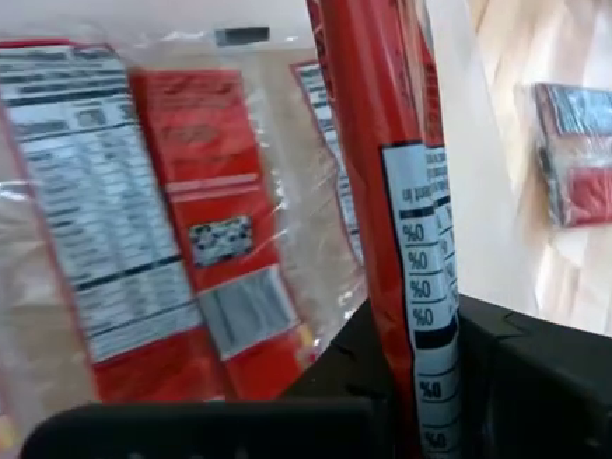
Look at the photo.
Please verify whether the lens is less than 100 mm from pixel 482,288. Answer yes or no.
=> No
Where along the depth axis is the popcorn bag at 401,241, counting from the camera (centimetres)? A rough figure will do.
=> About 6 cm
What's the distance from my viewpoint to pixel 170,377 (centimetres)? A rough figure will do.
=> About 18 cm
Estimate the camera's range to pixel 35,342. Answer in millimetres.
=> About 167 mm
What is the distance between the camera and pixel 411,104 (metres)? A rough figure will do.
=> About 0.06 m
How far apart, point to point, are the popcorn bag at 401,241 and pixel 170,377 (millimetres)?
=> About 145 mm
